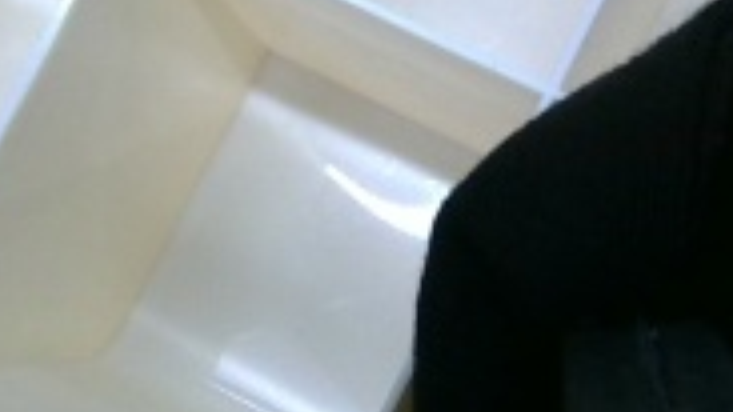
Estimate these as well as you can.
| the surface at (178, 126) z distance from camera (inches) | 5.7 |
| the surface at (178, 126) / the surface at (450, 142) distance (inches) | 1.7 |
| the surface at (202, 198) range from camera (inches) | 6.2 |
| the surface at (234, 238) depth value (inches) | 6.1 |
| d(the surface at (234, 238), the surface at (246, 42)) (inches) | 1.3 |
| the surface at (450, 142) camera distance (inches) | 5.9 |
| the surface at (246, 42) depth (from camera) (inches) | 6.0 |
